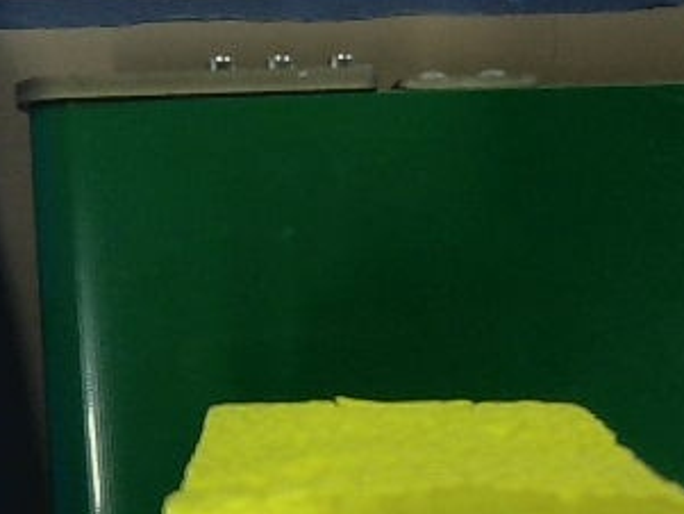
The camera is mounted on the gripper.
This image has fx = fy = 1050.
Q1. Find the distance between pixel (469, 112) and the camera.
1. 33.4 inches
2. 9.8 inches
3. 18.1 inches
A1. 2

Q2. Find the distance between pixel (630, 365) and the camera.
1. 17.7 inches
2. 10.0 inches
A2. 2

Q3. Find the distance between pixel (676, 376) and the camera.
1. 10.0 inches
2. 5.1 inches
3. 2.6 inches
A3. 1

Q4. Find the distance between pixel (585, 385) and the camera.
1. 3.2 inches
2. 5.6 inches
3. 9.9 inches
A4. 3

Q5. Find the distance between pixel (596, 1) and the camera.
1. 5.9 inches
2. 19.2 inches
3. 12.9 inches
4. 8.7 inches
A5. 3

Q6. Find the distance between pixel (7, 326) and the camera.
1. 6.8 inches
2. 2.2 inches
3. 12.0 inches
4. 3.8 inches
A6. 3

